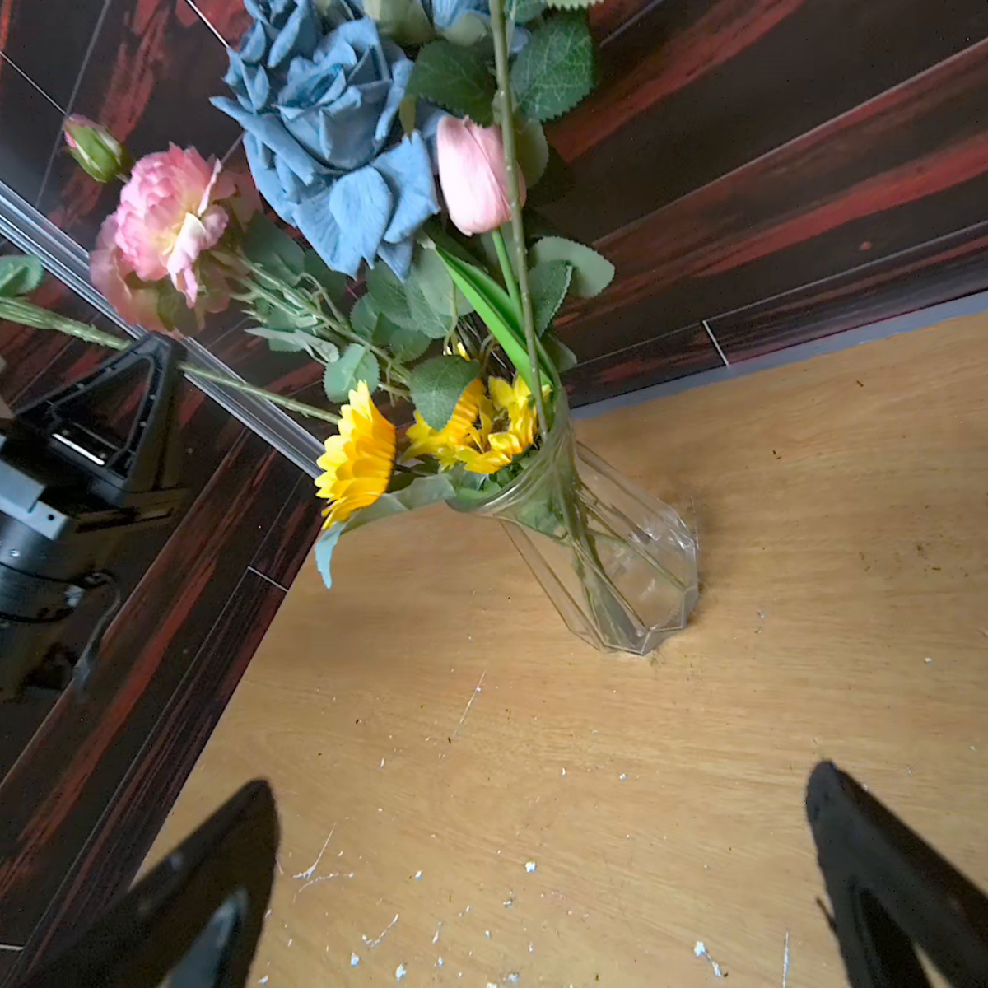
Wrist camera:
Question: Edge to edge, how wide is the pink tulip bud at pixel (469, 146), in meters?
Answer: About 0.029 meters.

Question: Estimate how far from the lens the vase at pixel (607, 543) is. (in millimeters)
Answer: Maybe 363 millimeters.

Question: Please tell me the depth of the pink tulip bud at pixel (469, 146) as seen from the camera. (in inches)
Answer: 9.2 inches from the camera.

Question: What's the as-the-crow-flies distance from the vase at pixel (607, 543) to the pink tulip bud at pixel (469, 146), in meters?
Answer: About 0.226 meters apart.

